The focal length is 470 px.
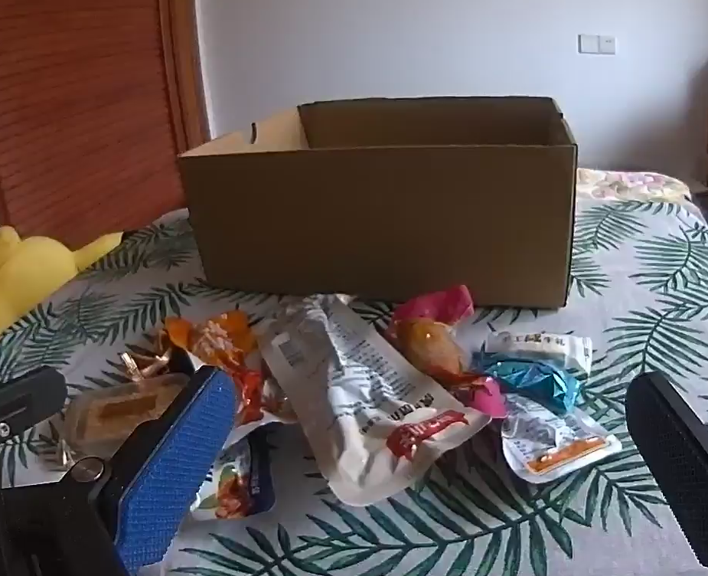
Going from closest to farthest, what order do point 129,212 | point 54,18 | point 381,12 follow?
point 54,18, point 129,212, point 381,12

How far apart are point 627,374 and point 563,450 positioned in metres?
0.08

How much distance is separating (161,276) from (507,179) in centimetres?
34.3

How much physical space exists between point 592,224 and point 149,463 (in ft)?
1.50

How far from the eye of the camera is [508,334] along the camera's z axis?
283 mm

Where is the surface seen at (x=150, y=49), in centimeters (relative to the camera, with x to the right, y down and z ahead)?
(-60.5, -64.3, 112.5)

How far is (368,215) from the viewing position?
323 millimetres

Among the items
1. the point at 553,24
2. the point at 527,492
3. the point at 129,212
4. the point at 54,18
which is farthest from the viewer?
the point at 553,24

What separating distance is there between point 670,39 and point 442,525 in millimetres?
2235

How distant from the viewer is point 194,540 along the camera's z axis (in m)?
0.19

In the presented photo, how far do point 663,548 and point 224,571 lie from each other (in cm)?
18.7

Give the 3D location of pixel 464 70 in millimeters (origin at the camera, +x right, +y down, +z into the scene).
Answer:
(474, -962, 1892)

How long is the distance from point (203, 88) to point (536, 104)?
2.22 meters

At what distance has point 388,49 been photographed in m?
1.93

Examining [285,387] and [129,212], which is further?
[129,212]

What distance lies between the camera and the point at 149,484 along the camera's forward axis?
74 mm

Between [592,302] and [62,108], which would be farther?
[62,108]

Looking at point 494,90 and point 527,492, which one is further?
point 494,90

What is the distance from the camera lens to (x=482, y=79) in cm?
188.8

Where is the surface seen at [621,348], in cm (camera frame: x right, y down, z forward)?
(17.0, 4.3, 26.8)

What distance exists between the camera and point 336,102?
1.714 feet

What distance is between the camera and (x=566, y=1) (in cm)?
160.0

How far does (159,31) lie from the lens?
1142mm
